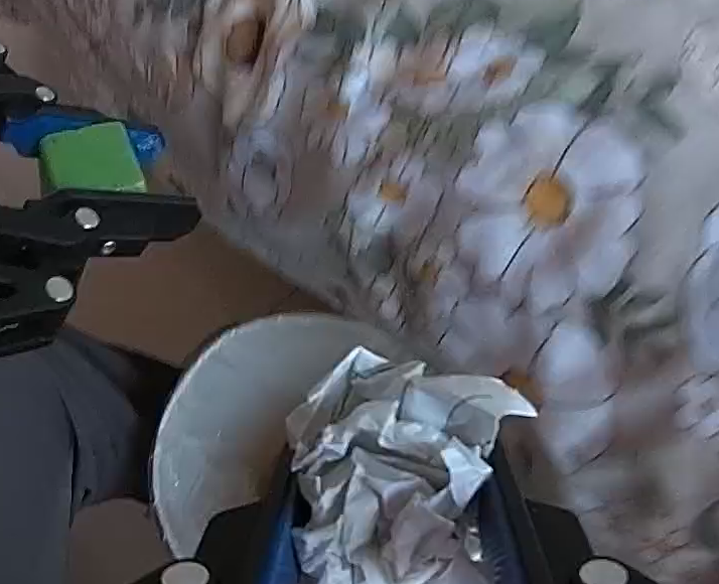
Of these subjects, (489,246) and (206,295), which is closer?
(489,246)

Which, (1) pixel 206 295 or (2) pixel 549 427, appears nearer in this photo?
(2) pixel 549 427

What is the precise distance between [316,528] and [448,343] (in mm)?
167

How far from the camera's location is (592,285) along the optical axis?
20.7cm

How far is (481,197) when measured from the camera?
22.7 cm

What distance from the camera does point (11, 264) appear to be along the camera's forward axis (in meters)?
0.14

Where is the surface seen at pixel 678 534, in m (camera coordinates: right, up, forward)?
(0.124, -0.095, 0.205)

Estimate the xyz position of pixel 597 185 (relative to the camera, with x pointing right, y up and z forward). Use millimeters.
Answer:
(85, 39, 208)

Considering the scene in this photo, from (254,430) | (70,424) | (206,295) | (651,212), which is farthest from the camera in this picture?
(206,295)

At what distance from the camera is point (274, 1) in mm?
282

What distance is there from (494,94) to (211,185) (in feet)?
0.64

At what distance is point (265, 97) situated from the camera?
0.947 ft

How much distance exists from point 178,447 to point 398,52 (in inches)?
13.70

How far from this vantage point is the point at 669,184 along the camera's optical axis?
0.655 feet

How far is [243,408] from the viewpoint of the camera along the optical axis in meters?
0.55

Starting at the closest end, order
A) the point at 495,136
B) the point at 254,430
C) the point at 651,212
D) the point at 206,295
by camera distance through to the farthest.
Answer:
the point at 651,212
the point at 495,136
the point at 254,430
the point at 206,295

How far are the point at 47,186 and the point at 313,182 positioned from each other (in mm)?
133

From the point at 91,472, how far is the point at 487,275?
34.0 centimetres

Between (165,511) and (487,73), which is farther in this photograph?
(165,511)

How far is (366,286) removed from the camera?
11.11 inches

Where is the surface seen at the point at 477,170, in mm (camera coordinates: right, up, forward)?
(44, 46, 228)

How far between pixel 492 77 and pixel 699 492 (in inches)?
6.99

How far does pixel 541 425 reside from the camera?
0.23 meters
